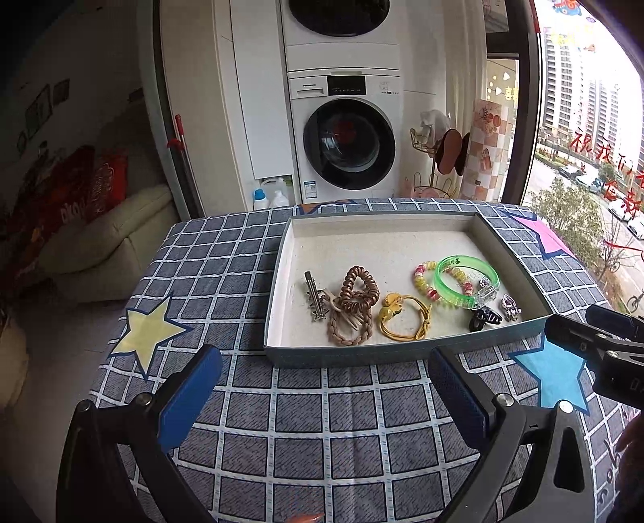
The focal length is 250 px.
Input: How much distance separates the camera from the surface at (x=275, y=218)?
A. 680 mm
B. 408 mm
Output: B.
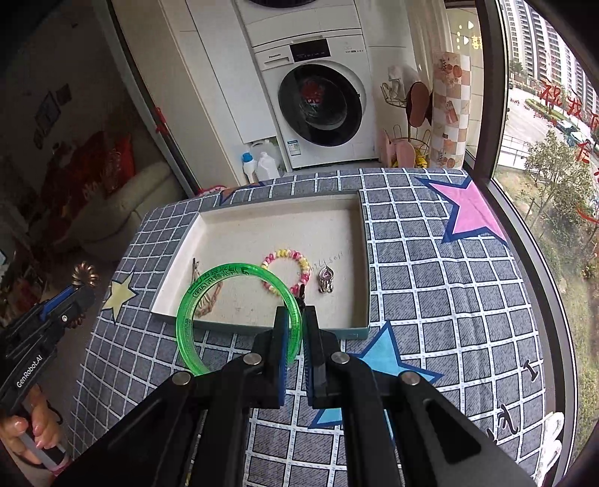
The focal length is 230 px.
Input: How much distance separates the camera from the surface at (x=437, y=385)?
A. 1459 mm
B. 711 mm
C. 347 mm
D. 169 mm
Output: D.
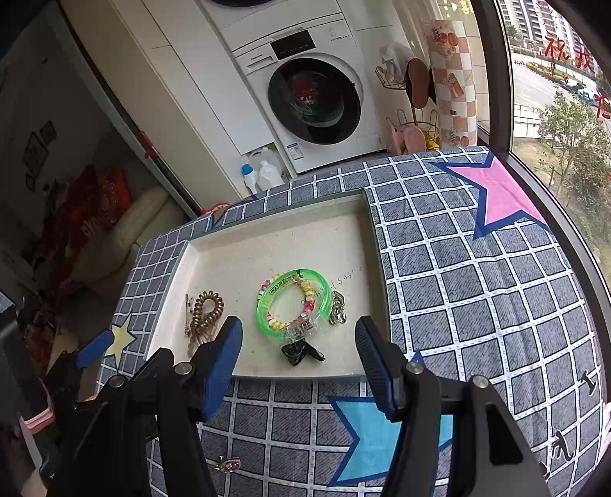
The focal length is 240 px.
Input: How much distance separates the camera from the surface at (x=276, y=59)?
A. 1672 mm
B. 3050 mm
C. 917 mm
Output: C.
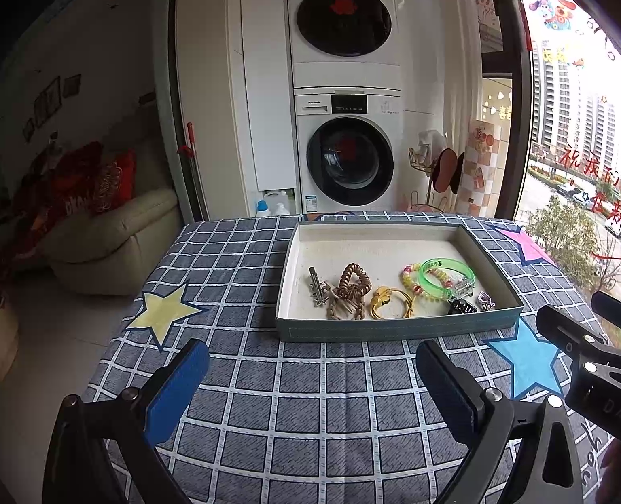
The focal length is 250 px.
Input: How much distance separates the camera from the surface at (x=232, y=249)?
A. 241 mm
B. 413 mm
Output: B.
